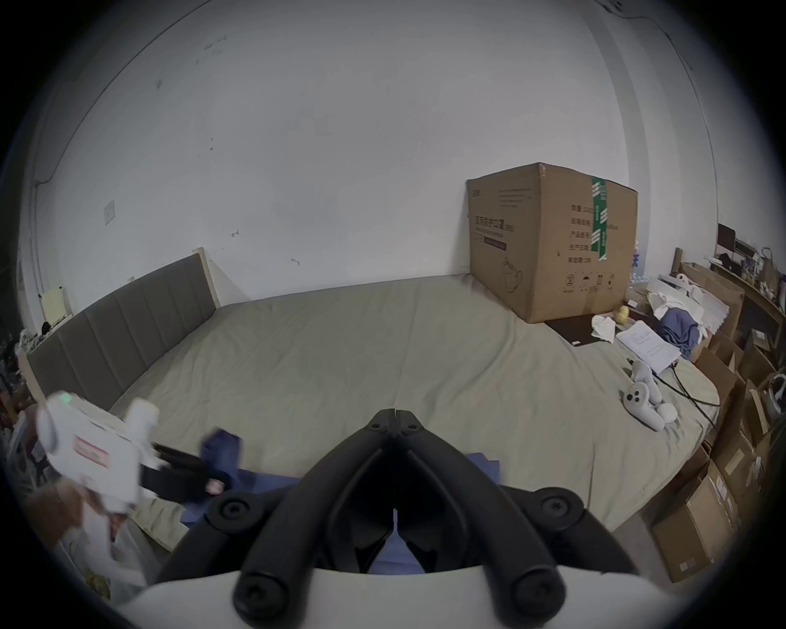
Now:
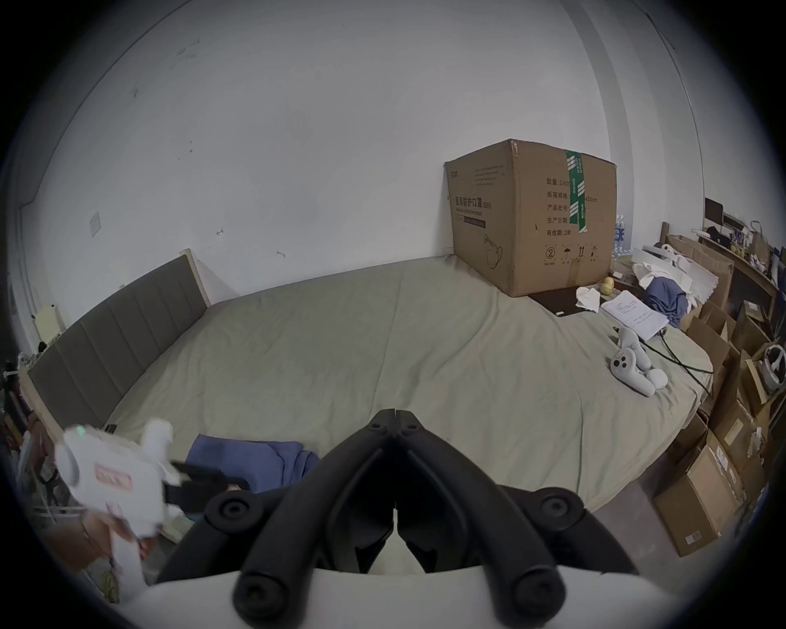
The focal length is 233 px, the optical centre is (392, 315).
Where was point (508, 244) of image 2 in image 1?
[529, 269]
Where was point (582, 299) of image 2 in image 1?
[598, 328]
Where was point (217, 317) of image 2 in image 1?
[226, 321]
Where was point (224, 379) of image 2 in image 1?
[231, 389]
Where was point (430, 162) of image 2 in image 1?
[451, 180]
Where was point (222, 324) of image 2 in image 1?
[230, 329]
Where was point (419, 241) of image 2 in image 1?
[435, 258]
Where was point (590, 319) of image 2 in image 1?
[606, 350]
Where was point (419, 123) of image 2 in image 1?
[442, 138]
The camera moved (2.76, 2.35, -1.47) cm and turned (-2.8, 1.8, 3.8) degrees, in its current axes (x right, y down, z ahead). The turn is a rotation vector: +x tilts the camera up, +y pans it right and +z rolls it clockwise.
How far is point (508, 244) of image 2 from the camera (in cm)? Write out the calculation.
Match in image 1: (529, 269)
Lens distortion: too large to triangulate
Depth ≈ 65.1 cm
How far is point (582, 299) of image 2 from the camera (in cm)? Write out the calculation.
Match in image 1: (598, 328)
Lens distortion: too large to triangulate
Depth ≈ 59.0 cm
